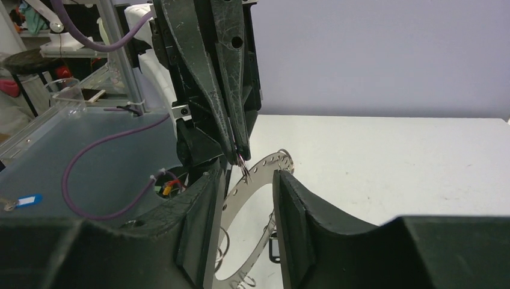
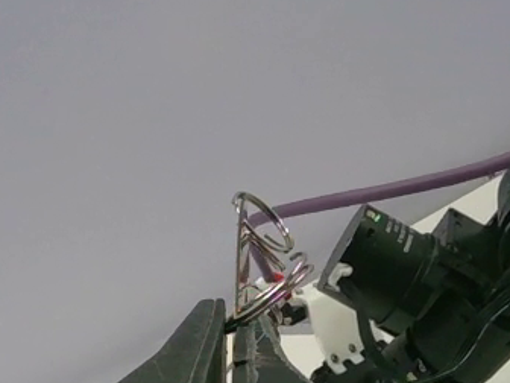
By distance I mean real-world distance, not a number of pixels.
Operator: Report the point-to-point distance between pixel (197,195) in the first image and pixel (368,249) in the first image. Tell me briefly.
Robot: The distance is about 7.6 centimeters.
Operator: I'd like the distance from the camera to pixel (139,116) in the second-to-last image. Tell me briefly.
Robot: Looks like 74.0 centimeters.
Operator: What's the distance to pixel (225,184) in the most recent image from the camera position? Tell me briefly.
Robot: 80.1 centimeters from the camera.
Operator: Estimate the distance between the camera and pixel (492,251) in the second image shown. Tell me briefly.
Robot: About 33.4 centimeters from the camera.
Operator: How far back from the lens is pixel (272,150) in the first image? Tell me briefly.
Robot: 61.3 centimeters from the camera.
